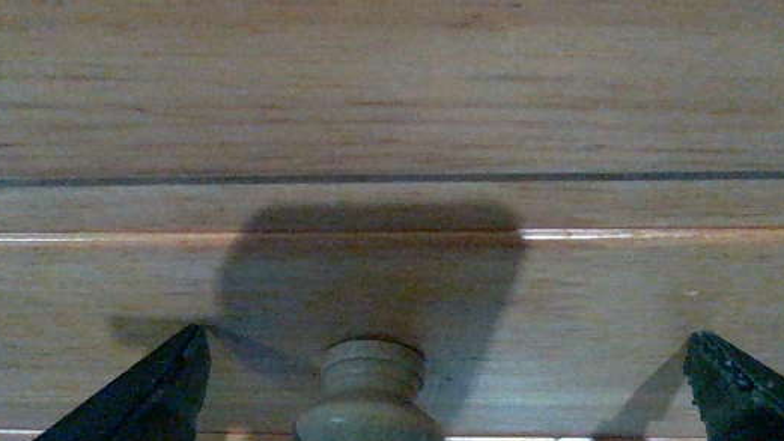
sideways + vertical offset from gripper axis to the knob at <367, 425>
0.5 inches left and 0.0 inches down, roughly.
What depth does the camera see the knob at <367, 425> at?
About 3.5 inches from the camera.
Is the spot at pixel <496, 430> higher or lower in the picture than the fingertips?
In the picture, the spot at pixel <496, 430> appears lower than the fingertips.
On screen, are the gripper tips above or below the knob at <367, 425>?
In the photo, the gripper tips are above the knob at <367, 425>.
